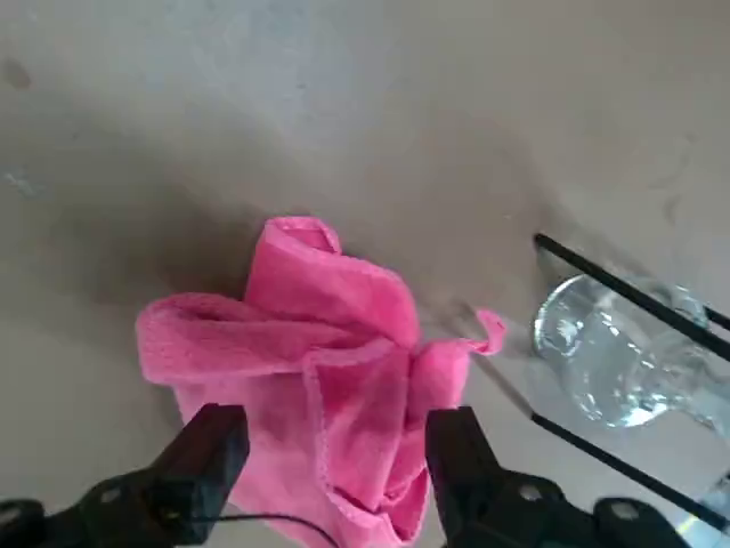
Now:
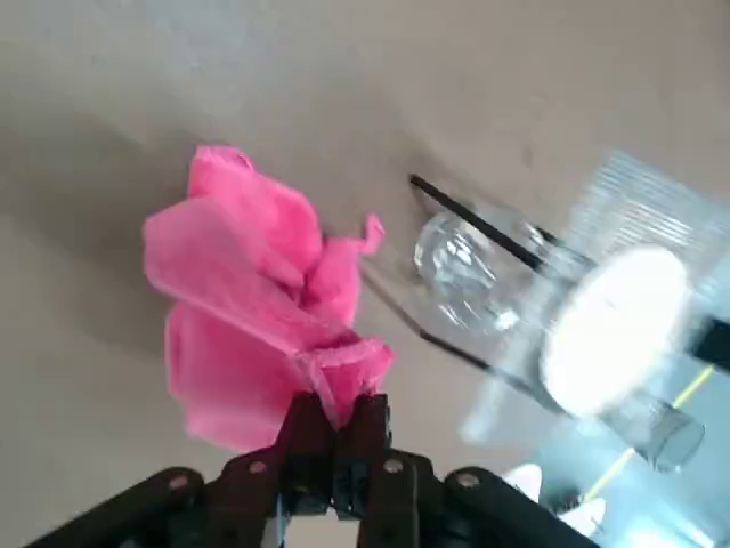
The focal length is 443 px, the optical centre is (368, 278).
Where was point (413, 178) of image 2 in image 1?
[537, 237]
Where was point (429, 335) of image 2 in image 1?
[540, 422]
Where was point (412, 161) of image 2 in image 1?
[535, 217]
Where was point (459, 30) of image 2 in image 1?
[602, 59]
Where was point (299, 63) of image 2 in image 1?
[414, 101]
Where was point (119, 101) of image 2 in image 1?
[199, 149]
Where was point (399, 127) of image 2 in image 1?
[525, 177]
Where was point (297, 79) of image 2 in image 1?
[410, 121]
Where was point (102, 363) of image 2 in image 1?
hidden
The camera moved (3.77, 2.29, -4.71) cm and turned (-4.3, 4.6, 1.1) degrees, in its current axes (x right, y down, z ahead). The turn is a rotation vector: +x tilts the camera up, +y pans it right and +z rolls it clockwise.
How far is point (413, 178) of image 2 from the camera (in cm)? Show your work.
Same point in image 1: (537, 237)
Lens distortion: small
Without the rotation = (537, 237) rotated by (4.3, -4.6, -1.1) degrees = (498, 202)
Disparity in x = 498 - 413 = 85 px
Pixels from centre = 498 - 368 = 130 px
Depth = (focal length * move right - pixels from centre * move ahead) / disparity = (443 * 3.77 - 130 * (-4.71)) / 85 = (1670.11 - (-612.3)) / 85 = 2282.41 / 85 = 26.9 cm
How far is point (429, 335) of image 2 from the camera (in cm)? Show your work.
Same point in image 1: (540, 422)
Lens distortion: small
Without the rotation = (540, 422) rotated by (4.3, -4.6, -1.1) degrees = (499, 380)
Disparity in x = 499 - 429 = 70 px
Pixels from centre = 499 - 368 = 131 px
Depth = (focal length * move right - pixels from centre * move ahead) / disparity = (443 * 3.77 - 131 * (-4.71)) / 70 = (1670.11 - (-617.01)) / 70 = 2287.12 / 70 = 32.7 cm
